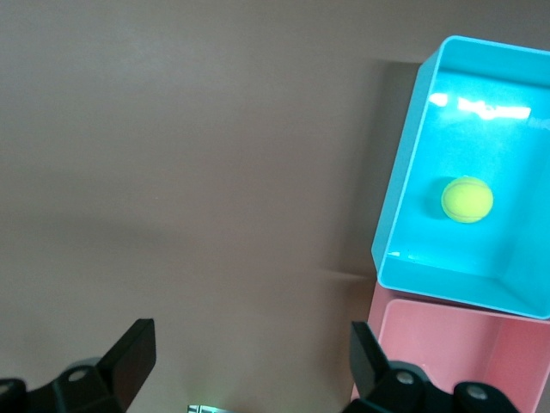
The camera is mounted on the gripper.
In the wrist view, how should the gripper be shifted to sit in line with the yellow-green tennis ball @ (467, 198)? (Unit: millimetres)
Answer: 277 millimetres to the right / 39 millimetres up
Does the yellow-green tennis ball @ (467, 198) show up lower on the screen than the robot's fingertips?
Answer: no
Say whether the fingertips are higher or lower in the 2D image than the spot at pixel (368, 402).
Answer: higher
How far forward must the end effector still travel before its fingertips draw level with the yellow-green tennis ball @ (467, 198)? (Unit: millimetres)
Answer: ~297 millimetres
